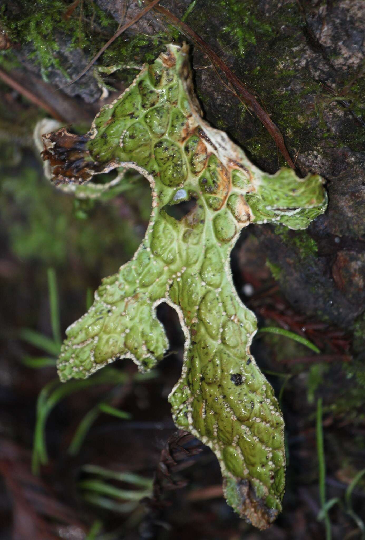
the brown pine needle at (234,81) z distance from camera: 11 cm
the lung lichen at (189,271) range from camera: 11 cm
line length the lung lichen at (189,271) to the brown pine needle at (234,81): 4 cm
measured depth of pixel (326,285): 13 cm
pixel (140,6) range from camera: 10 cm
